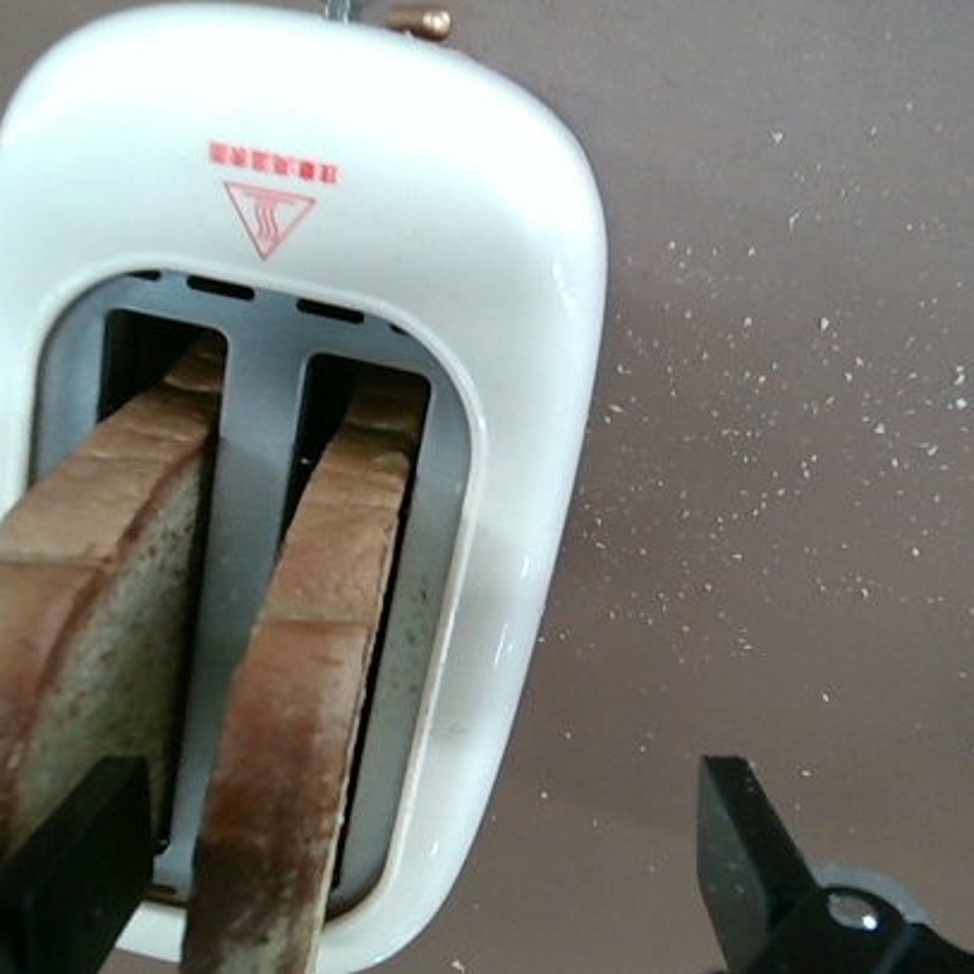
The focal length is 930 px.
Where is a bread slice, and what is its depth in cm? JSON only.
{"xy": [274, 810], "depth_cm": 12.6}
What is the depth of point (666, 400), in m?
0.342
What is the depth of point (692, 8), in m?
0.304
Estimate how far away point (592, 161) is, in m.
0.320
